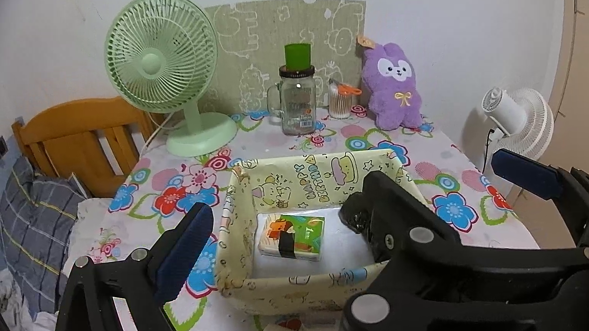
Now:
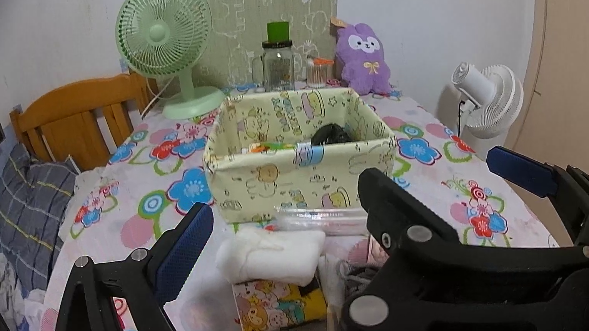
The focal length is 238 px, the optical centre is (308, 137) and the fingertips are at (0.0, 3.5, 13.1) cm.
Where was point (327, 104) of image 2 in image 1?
[362, 169]
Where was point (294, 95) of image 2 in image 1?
[322, 160]
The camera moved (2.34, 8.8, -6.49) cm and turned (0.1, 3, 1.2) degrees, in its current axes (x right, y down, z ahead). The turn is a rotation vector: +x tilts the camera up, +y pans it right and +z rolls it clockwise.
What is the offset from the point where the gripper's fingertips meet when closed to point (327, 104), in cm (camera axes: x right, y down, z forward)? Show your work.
Match in image 1: (362, 169)
Lens distortion: small
Without the rotation = (362, 169) rotated by (-0.1, -3, -1.2) degrees = (350, 168)
Shift in y = 168 - 104 = 64 px
Pixels from centre = 168 - 137 = 31 px
Depth = (focal length * move down - pixels from centre * move ahead) / shift = (238 * 8.8 - 31 * (-6.49)) / 64 = (2094.4 - (-201.19)) / 64 = 2295.59 / 64 = 35.9 cm
Right of the camera = (x - centre x) * depth / focal length = (327 - 308) * 35.9 / 238 = 2.9 cm
Down from the camera = (y - centre y) * depth / focal length = (104 - 137) * 35.9 / 238 = -5.0 cm
From the fingertips = (right, down, depth) - fingertips = (2.9, -5.0, 35.9) - (0.0, 3.5, 13.1) = (2.9, -8.5, 22.8) cm
Would the fingertips close on that exact spot? no
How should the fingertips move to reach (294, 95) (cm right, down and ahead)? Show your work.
Match in image 1: (322, 160)
Lens distortion: small
Without the rotation = (322, 160) rotated by (-0.1, -3, -1.2) degrees = (310, 160)
Shift in y = 160 - 95 = 65 px
Pixels from centre = 160 - 137 = 23 px
Depth = (focal length * move down - pixels from centre * move ahead) / shift = (238 * 8.8 - 23 * (-6.49)) / 65 = (2094.4 - (-149.27)) / 65 = 2243.67 / 65 = 34.5 cm
Right of the camera = (x - centre x) * depth / focal length = (294 - 308) * 34.5 / 238 = -2.0 cm
Down from the camera = (y - centre y) * depth / focal length = (95 - 137) * 34.5 / 238 = -6.1 cm
From the fingertips = (right, down, depth) - fingertips = (-2.0, -6.1, 34.5) - (0.0, 3.5, 13.1) = (-2.0, -9.6, 21.4) cm
Would the fingertips close on that exact spot? no
